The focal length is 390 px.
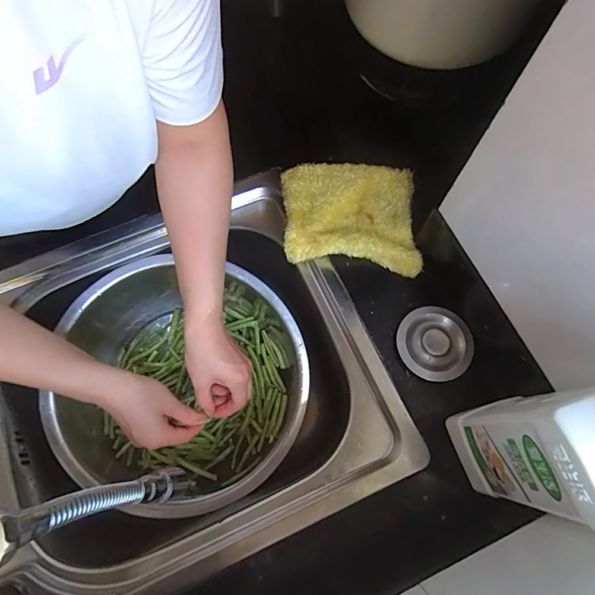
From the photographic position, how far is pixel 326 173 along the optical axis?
0.499 m

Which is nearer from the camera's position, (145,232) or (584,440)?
(584,440)

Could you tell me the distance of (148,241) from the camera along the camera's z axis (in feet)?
1.677

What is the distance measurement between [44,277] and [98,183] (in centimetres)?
19.1

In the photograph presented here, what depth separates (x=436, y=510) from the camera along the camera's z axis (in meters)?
0.382

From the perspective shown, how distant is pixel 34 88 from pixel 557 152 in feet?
1.111

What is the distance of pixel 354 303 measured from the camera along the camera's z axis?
466 mm

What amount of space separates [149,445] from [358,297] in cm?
28.2

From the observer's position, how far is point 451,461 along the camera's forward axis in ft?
1.323

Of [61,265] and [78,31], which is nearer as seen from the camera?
[78,31]

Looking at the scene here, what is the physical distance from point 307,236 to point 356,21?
0.266 m

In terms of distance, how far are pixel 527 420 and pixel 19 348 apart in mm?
426

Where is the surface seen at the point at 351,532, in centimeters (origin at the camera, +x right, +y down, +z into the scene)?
(5.5, 23.8, 39.3)

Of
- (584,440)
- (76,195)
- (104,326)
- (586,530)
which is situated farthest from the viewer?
(104,326)

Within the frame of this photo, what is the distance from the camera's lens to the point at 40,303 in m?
0.467

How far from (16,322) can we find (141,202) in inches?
8.04

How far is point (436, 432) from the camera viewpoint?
415 millimetres

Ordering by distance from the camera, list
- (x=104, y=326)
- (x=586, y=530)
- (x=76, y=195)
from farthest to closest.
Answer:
(x=104, y=326) → (x=76, y=195) → (x=586, y=530)

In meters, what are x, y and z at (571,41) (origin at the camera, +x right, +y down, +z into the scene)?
(0.163, -0.153, 0.231)

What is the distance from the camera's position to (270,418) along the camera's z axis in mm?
545

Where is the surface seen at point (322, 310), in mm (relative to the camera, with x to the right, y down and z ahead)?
(31, 16, 482)

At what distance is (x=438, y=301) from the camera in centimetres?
45.9

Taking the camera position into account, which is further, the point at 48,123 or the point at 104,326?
the point at 104,326
